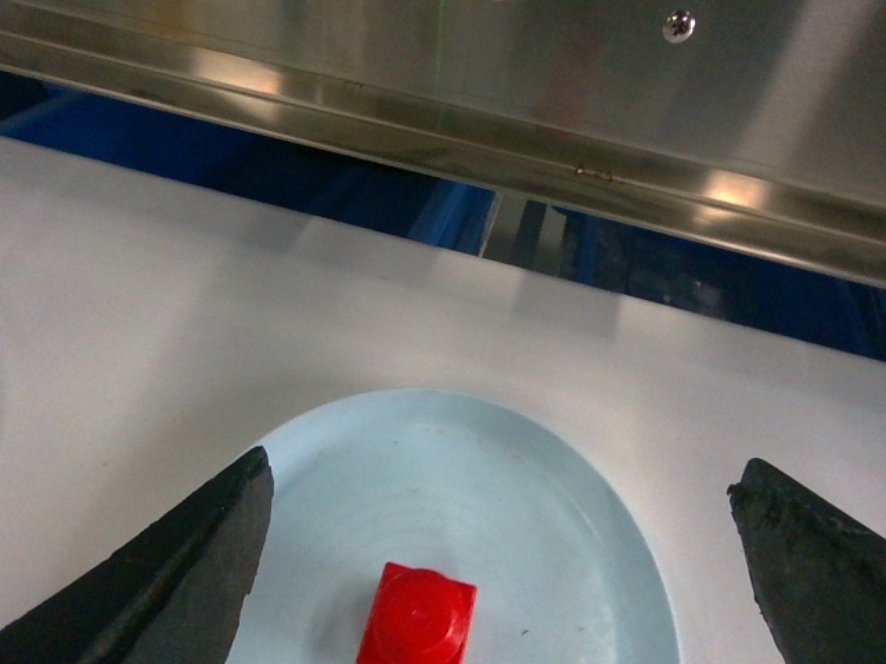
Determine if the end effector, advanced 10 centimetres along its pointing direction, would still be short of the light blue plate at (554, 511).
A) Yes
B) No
B) No
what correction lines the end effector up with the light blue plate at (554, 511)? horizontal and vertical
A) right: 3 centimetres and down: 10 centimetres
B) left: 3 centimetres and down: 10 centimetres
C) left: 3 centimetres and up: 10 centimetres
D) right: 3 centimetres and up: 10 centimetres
A) right: 3 centimetres and down: 10 centimetres
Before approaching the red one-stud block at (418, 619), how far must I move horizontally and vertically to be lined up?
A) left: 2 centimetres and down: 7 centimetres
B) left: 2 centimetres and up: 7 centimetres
A) left: 2 centimetres and down: 7 centimetres
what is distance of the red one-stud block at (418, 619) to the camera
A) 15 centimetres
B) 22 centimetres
A) 15 centimetres
